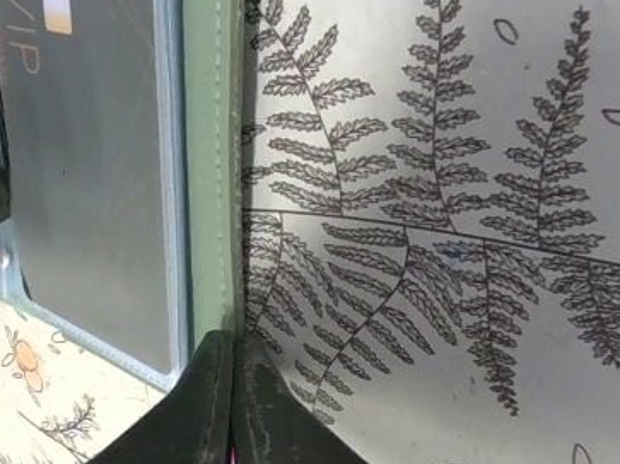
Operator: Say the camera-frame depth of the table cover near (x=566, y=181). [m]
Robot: 0.105 m
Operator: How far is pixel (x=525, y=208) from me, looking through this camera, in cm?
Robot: 11.0 cm
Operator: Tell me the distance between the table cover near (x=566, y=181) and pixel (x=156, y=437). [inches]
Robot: 2.6 in
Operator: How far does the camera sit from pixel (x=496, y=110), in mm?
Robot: 108 mm
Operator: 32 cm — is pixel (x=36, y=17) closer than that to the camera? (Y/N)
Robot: Y
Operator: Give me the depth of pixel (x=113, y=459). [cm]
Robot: 8.1 cm
